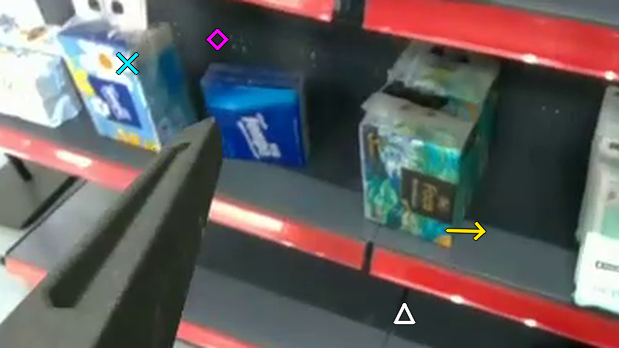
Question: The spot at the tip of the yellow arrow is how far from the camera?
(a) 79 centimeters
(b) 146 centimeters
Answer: a

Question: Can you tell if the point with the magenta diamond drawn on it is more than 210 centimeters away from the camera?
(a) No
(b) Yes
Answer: a

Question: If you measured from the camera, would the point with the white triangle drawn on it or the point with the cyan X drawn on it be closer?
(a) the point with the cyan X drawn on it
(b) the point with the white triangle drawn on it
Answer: a

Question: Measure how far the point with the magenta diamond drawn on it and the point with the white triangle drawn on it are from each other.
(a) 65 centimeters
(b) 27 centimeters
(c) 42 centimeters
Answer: a

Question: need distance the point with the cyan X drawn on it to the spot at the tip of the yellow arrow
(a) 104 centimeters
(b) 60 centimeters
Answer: b

